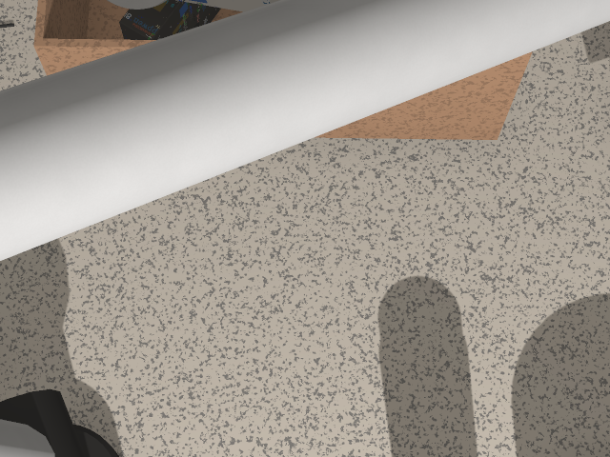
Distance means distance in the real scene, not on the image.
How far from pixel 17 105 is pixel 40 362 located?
0.599 metres

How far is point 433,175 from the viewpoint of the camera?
3.522 feet

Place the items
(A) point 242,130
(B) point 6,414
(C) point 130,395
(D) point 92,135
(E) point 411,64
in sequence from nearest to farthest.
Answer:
(D) point 92,135, (A) point 242,130, (E) point 411,64, (B) point 6,414, (C) point 130,395

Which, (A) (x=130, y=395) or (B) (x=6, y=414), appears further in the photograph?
(A) (x=130, y=395)

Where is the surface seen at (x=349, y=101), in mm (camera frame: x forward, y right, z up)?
(517, 19, 54)

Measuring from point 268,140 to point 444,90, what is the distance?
510mm

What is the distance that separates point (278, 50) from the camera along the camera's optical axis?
0.495 meters

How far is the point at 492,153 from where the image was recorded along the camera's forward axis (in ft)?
3.546

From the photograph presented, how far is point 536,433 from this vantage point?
100.0 cm

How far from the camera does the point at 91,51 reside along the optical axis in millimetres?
931

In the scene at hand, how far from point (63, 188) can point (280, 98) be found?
0.099 m

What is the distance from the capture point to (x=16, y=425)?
796 mm

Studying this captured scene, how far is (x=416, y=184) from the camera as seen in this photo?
1.071 m

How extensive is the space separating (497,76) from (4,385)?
478 mm

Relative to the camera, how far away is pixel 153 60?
478mm

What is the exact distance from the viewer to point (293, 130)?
20.00 inches

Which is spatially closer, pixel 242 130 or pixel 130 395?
pixel 242 130

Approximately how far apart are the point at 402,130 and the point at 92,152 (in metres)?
0.639

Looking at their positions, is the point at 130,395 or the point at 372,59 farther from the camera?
the point at 130,395

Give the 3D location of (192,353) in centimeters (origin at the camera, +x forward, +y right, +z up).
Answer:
(102.0, -9.5, -10.6)

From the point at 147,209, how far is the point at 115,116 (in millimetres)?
607

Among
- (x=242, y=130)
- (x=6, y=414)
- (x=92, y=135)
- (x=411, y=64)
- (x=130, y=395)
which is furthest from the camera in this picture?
(x=130, y=395)

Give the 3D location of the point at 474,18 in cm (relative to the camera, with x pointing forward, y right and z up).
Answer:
(54.1, 7.6, 9.4)
